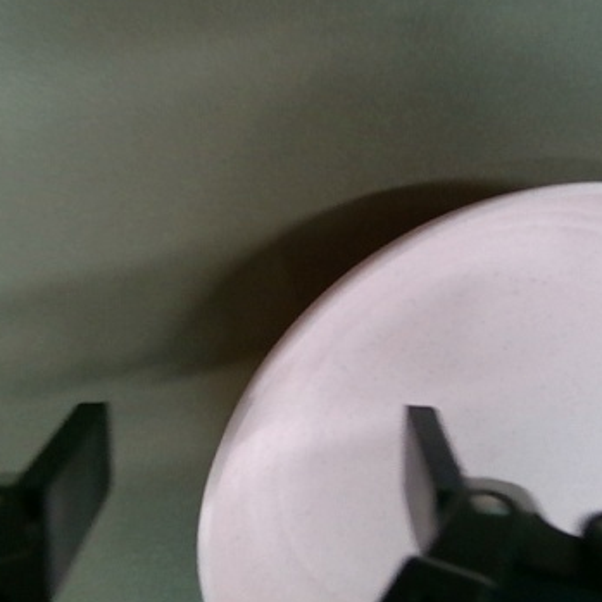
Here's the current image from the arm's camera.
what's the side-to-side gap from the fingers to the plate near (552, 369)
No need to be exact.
92 mm to the right
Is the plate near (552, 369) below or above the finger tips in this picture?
above
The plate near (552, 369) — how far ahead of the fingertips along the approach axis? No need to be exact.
50 mm
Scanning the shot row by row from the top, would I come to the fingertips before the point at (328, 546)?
yes
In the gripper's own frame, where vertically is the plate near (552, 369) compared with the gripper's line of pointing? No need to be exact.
5 mm up
